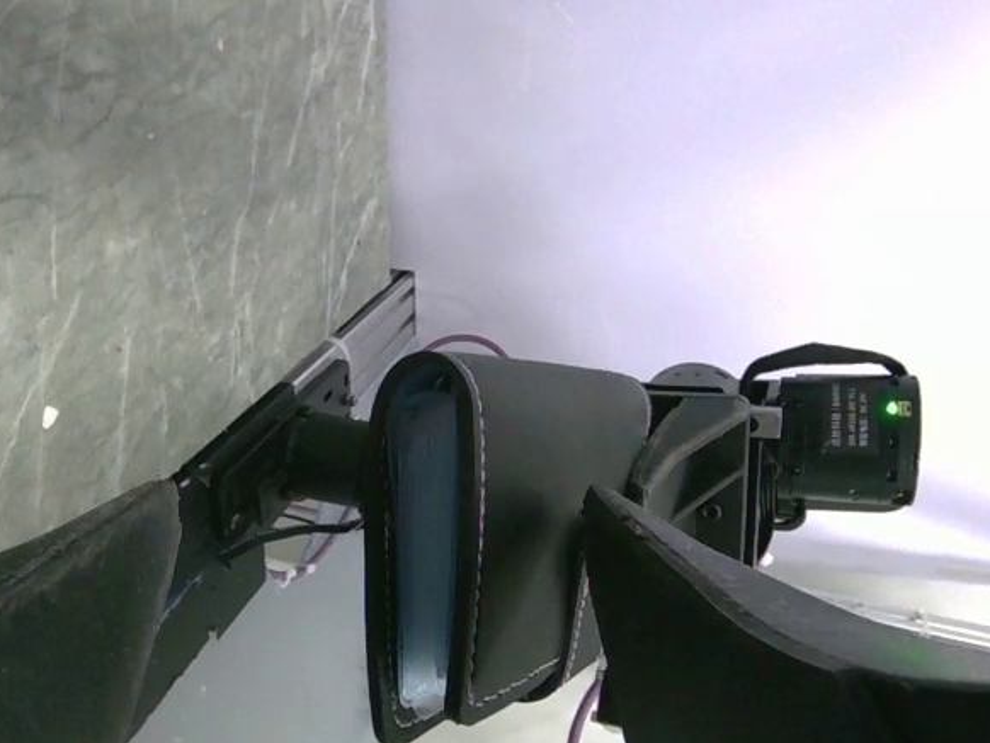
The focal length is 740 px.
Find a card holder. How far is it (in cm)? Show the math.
Pixel: (497, 432)
Edges: (472, 723), (517, 360)
Span in pixels = √((517 - 472)² + (723 - 360)²) = 366 px
Real span ≈ 7.1 cm
Depth = focal length · real span / span in pixels = 740 · 7.1 / 366 = 14.4 cm
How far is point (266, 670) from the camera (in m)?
0.558
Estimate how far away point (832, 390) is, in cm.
30.3
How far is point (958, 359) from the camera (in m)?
0.621
